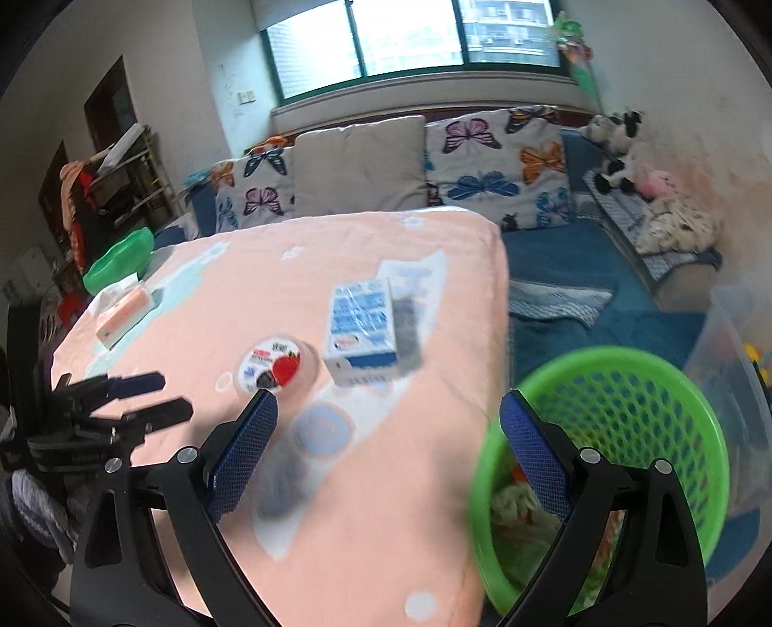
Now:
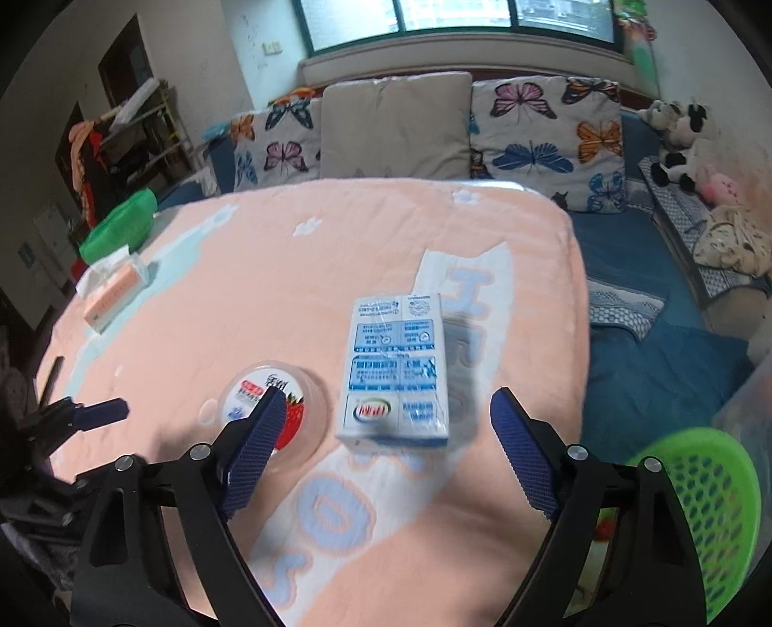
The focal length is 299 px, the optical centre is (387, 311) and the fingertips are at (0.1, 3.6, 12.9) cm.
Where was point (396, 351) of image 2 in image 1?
[360, 310]
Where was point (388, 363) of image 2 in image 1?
[356, 317]
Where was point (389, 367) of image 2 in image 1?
[356, 319]
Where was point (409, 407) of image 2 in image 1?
[370, 338]
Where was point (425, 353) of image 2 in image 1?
[379, 309]
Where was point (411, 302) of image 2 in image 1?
[369, 284]
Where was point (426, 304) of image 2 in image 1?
[379, 284]
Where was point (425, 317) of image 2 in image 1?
[379, 290]
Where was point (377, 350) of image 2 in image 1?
[348, 311]
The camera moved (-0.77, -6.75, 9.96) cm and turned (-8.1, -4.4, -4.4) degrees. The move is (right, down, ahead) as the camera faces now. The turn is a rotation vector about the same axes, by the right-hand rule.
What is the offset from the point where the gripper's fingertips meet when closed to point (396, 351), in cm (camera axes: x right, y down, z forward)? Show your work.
Match in image 1: (360, 310)
Lens distortion: small
Without the rotation = (360, 310) rotated by (8.1, 4.4, 4.4) degrees = (385, 266)
Disparity in y = 266 - 351 = -85 px
Pixels from centre = 266 - 311 = -45 px
Depth = (focal length · move down - pixels from centre · move ahead) / disparity = (299 · (-6.75) - (-45) · 9.96) / (-85) = (-2018.25 - (-448.2)) / (-85) = -1570.05 / (-85) = 18.5 cm
Right of the camera = (x - centre x) · depth / focal length = (396 - 387) · 18.5 / 299 = 0.6 cm
Down from the camera = (y - centre y) · depth / focal length = (351 - 311) · 18.5 / 299 = 2.5 cm
Offset = (right, down, depth) - fingertips = (0.6, 2.5, 18.5) - (0.1, 3.6, 12.9) = (0.5, -1.1, 5.6) cm
Between the fingers? no
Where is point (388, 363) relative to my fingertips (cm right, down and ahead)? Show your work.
Match in image 1: (356, 317)
Lens distortion: small
Without the rotation = (356, 317) rotated by (8.1, 4.4, 4.4) degrees = (380, 273)
Disparity in y = 273 - 363 = -90 px
Pixels from centre = 273 - 311 = -38 px
Depth = (focal length · move down - pixels from centre · move ahead) / disparity = (299 · (-6.75) - (-38) · 9.96) / (-90) = (-2018.25 - (-378.48)) / (-90) = -1639.77 / (-90) = 18.2 cm
Right of the camera = (x - centre x) · depth / focal length = (388 - 387) · 18.2 / 299 = 0.1 cm
Down from the camera = (y - centre y) · depth / focal length = (363 - 311) · 18.2 / 299 = 3.2 cm
Offset = (right, down, depth) - fingertips = (0.1, 3.2, 18.2) - (0.1, 3.6, 12.9) = (0.0, -0.4, 5.3) cm
Between the fingers? no
